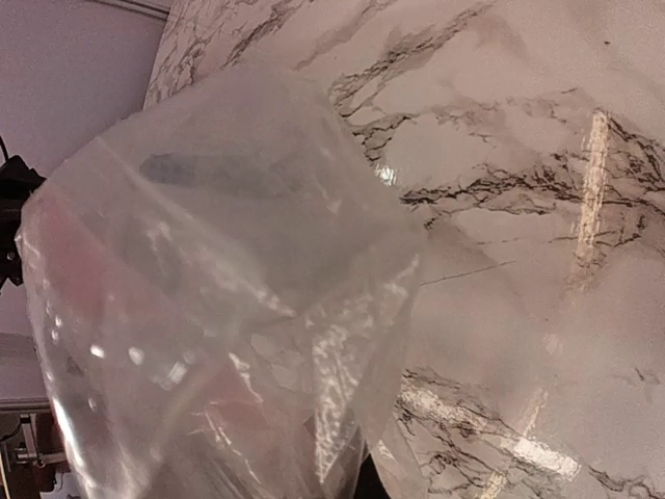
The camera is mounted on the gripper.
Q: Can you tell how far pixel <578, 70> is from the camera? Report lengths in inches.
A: about 4.8 in
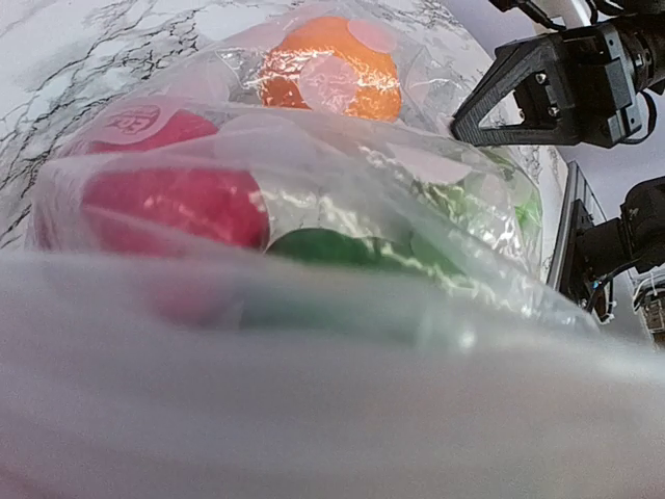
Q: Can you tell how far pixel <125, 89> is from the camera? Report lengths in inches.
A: about 5.9 in
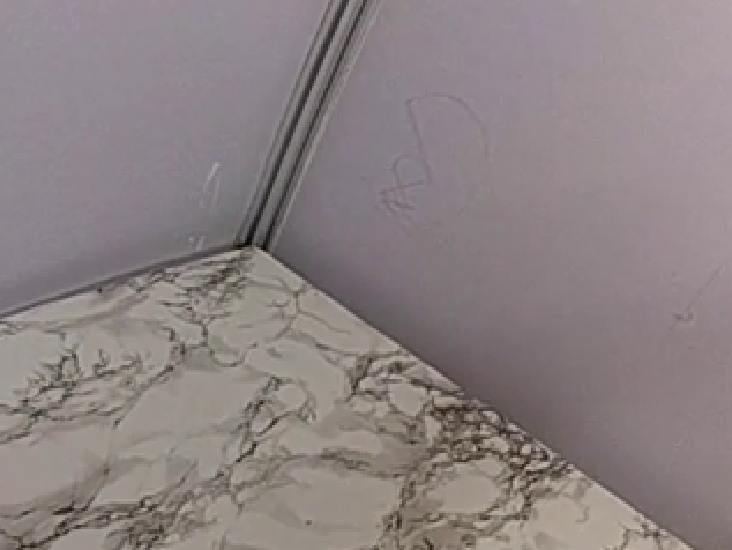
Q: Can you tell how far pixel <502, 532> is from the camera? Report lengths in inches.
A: about 23.7 in
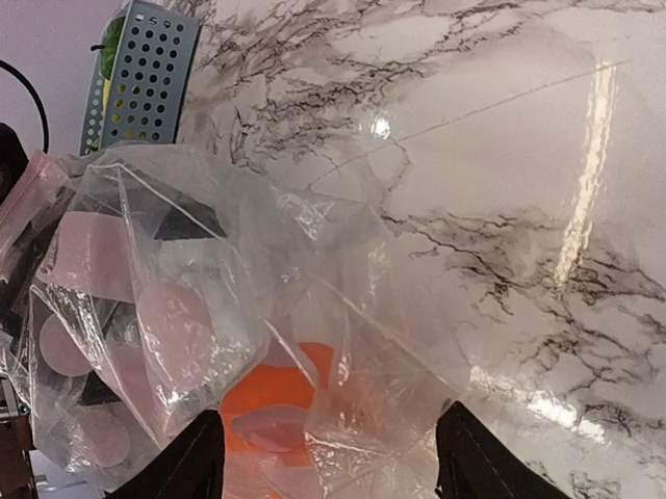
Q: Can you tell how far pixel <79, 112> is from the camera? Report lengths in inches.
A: about 23.7 in
